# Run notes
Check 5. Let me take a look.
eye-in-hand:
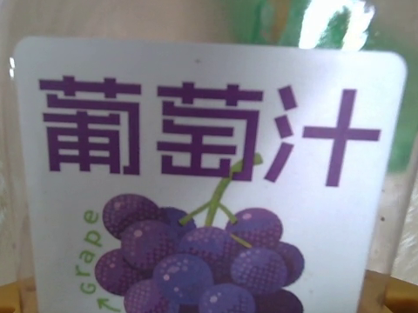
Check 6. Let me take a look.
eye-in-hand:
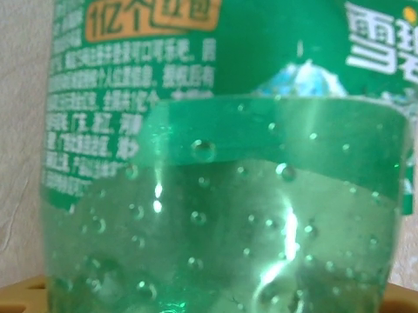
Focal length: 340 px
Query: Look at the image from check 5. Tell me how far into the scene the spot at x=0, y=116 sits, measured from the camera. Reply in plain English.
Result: Roughly 20.6 centimeters.
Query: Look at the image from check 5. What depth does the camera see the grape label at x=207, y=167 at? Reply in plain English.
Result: I'd estimate 5.2 centimeters.
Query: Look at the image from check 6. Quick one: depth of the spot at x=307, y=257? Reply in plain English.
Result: It's 5.3 centimeters away.
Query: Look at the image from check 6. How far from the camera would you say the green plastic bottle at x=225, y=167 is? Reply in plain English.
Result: Depth: 5.3 centimeters.
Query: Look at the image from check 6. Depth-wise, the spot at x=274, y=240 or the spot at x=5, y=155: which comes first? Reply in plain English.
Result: The spot at x=274, y=240 sits closer.
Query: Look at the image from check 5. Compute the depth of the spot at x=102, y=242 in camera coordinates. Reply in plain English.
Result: Depth: 5.4 centimeters.
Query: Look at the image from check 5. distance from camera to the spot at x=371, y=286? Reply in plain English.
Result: 6.2 centimeters, roughly.
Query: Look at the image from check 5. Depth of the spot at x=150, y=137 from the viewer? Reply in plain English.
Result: Roughly 5.1 centimeters from the viewpoint.
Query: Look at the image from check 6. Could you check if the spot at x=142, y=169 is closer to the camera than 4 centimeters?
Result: No
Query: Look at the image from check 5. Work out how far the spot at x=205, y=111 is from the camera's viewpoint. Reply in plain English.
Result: The spot at x=205, y=111 sits about 5.1 centimeters away.
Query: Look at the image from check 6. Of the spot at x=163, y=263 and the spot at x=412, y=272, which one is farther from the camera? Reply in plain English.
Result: The spot at x=412, y=272 is deeper.
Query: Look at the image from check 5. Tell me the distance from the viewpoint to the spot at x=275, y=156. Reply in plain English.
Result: The depth is 5.2 centimeters.
